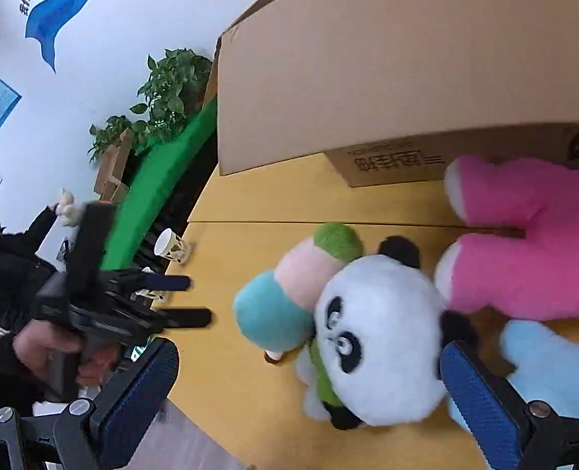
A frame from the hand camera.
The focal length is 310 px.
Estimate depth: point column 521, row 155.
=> ~27 cm
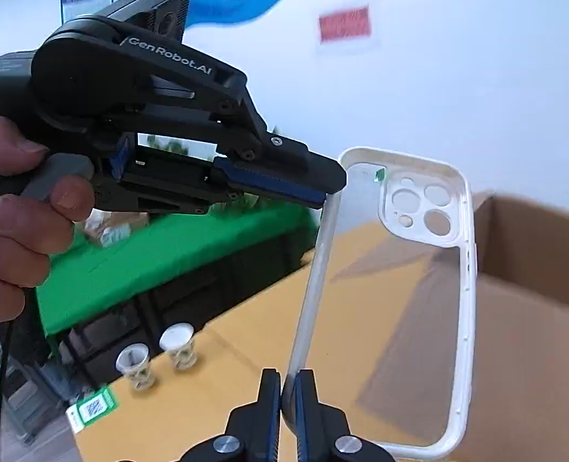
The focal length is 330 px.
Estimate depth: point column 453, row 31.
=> ~79 cm
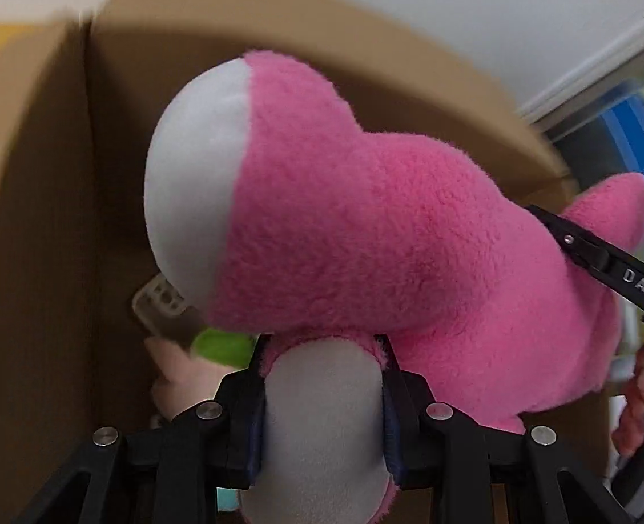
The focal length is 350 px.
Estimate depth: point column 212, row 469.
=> ~7 cm
